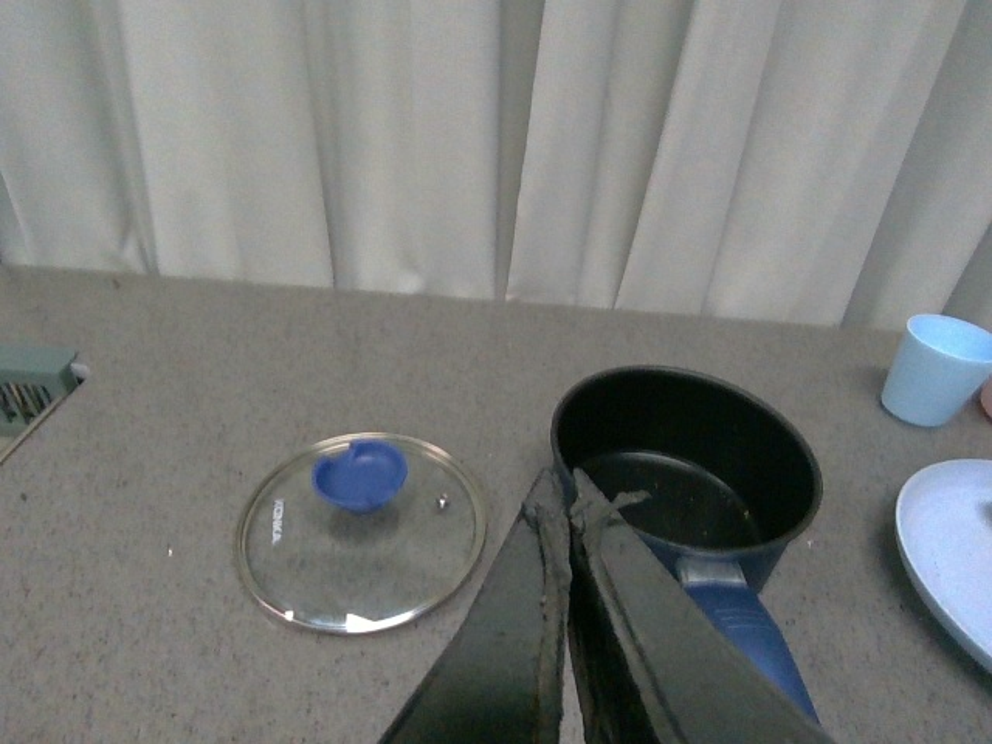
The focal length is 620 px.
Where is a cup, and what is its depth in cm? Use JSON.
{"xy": [941, 365], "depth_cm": 53.0}
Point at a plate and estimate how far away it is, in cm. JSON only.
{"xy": [946, 502], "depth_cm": 47.8}
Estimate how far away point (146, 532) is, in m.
0.420
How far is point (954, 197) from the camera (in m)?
0.633
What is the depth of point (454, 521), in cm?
44.1
